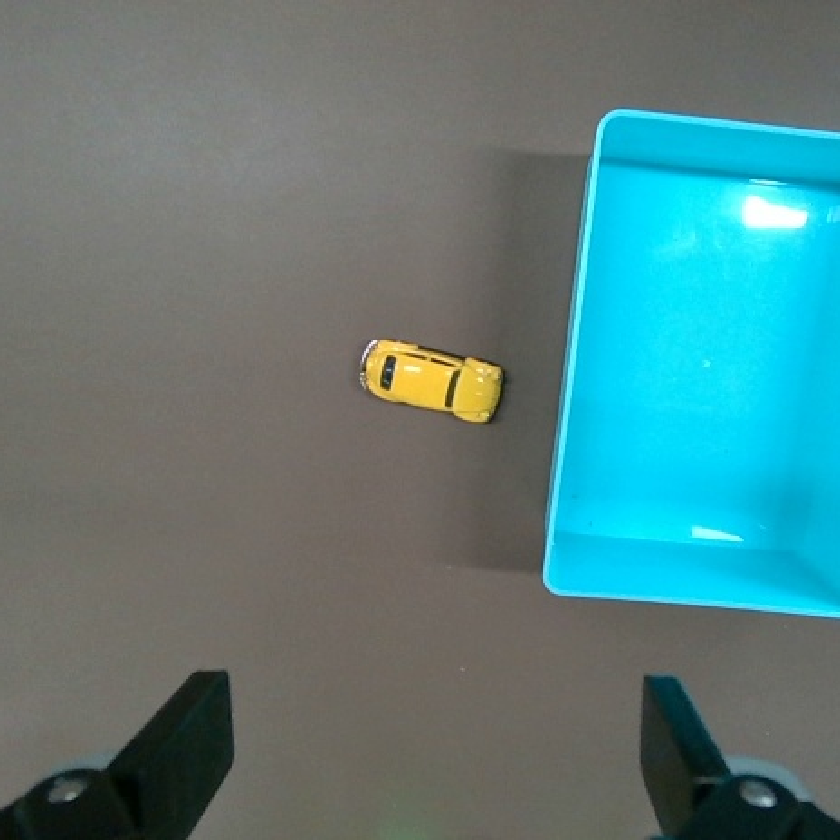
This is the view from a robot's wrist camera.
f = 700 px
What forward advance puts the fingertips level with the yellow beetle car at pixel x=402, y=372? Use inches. 14.9 inches
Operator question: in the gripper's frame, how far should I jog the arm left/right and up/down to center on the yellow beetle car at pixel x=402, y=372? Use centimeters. left 5.1 centimeters, up 6.6 centimeters
